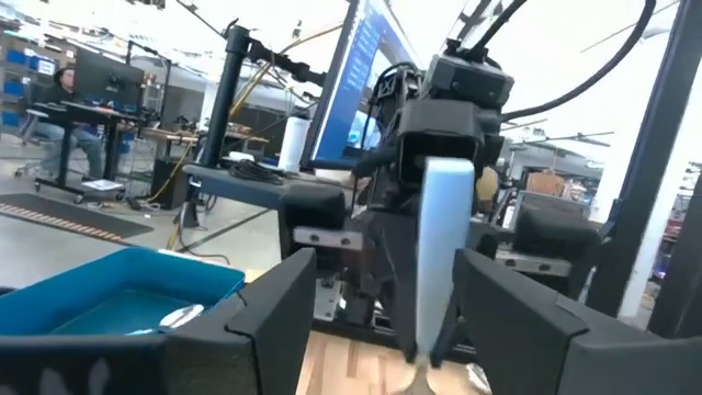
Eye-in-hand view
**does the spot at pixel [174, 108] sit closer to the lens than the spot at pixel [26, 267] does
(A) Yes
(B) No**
(B)

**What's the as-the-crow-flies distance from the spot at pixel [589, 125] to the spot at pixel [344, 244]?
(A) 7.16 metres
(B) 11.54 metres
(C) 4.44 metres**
(C)

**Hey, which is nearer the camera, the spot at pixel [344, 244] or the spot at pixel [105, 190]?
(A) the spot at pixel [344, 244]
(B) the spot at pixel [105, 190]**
(A)

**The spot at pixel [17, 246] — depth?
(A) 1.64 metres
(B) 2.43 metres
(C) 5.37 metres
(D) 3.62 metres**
(B)

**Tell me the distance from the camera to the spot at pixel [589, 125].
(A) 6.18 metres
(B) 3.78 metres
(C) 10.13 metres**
(B)

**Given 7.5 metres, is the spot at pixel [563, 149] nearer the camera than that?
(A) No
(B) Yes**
(B)

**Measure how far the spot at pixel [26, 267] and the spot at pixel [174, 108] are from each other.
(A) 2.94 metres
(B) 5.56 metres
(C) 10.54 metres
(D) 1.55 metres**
(A)

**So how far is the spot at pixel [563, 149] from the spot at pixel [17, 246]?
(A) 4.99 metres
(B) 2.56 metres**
(A)

